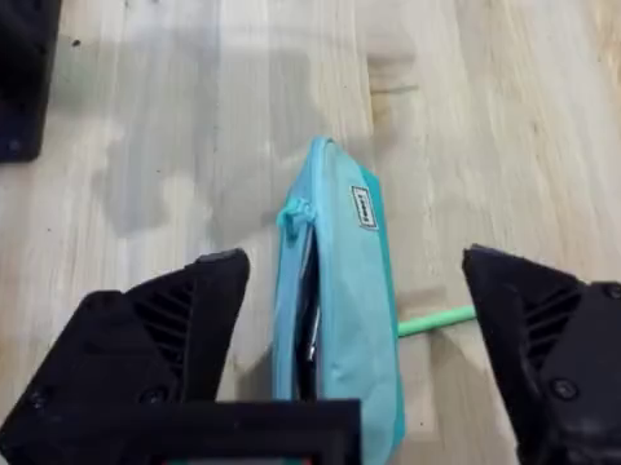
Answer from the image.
1. When you look at this photo, can you tell me which of the two, the pen at x=434, y=320 or the dark slit at x=309, y=304, is positioned farther away from the camera that took it?
pen
2. When you look at this photo, can you tell me which of the two, the bag at x=338, y=322 or pixel x=419, y=186, is positioned farther away from the camera that took it?
pixel x=419, y=186
3. When you look at this photo, can you tell me which of the two, pixel x=243, y=131 or pixel x=426, y=367, is positioned farther away from the camera that took it?
pixel x=243, y=131
4. When you look at this photo, can you tell me which of the two, pixel x=480, y=398 or pixel x=42, y=158, is positioned farther away from the camera that took it?
pixel x=42, y=158
5. Say the depth of pixel x=51, y=320. [cm] Digits only.
38.5
6. From the pen at x=434, y=320, how far is the bag at x=338, y=322, in cm? Digits only.
10.9
7. How far back from the lens is pixel x=73, y=310, in cm? Digits only.
38.6
